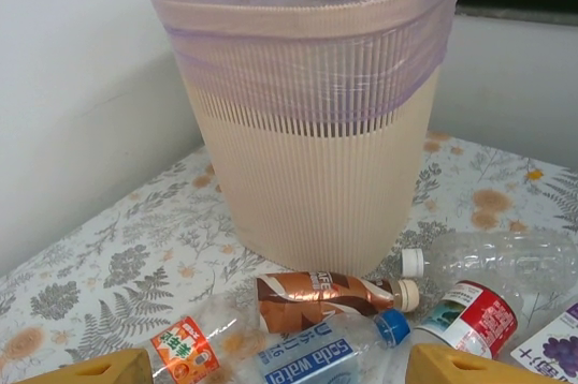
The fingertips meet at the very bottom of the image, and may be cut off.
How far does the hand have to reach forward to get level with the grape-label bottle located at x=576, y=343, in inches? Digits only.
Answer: 7.9
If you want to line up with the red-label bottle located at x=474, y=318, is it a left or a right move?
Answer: right
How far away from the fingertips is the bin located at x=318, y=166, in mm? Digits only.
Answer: 281
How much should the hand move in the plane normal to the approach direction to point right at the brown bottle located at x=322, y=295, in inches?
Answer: right 1.8; down 6.9
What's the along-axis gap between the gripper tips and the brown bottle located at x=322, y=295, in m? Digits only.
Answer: 0.261
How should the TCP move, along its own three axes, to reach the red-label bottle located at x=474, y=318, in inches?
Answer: right 6.5; down 6.2; forward 8.2
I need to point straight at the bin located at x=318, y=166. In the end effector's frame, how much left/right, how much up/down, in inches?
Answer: right 1.4; down 2.0
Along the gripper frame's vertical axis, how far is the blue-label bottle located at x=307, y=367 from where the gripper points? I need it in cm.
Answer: down 19.2
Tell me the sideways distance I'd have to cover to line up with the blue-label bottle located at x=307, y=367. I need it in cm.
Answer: right 2.6
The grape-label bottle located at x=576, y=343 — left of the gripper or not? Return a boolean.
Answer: false
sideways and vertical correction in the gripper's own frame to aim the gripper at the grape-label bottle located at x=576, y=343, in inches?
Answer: right 9.9; down 7.0
